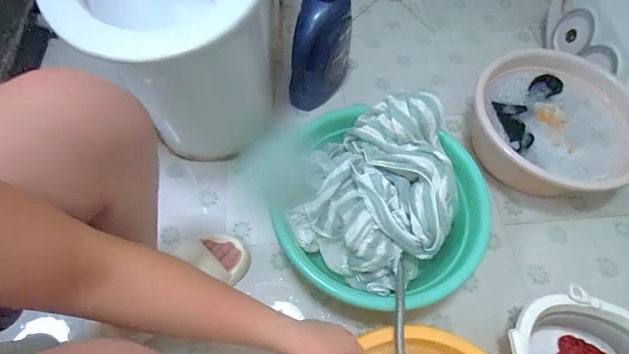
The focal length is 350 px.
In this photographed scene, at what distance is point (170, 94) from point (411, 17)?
2.325ft

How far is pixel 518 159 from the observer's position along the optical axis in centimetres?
73.4

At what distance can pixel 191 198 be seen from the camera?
760 millimetres

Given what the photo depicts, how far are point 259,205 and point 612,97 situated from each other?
773mm

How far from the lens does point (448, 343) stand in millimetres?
526

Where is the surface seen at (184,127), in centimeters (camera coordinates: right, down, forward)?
(-30.1, -11.4, 81.5)

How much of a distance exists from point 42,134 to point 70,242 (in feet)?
0.37

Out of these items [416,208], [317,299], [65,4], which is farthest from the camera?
[65,4]

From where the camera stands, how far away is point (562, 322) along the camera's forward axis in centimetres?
63.2

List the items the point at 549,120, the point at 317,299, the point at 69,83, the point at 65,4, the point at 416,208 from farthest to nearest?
the point at 65,4, the point at 549,120, the point at 317,299, the point at 416,208, the point at 69,83

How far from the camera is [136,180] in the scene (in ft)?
1.19

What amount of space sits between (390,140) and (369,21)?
1.863ft

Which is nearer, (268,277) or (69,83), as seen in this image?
(69,83)

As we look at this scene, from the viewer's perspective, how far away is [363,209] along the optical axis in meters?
0.61

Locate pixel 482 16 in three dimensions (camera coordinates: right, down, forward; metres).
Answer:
(0.521, -0.498, 1.095)

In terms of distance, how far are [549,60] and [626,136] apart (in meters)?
0.25

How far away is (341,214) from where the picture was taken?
2.073ft

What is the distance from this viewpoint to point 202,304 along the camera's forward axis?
0.35 meters

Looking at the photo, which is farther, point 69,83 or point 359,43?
point 359,43

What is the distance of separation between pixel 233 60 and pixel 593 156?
29.58 inches

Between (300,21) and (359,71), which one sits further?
(359,71)

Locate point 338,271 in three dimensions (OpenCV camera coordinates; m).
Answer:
(0.044, 0.174, 0.653)

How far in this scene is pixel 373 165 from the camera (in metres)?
0.66
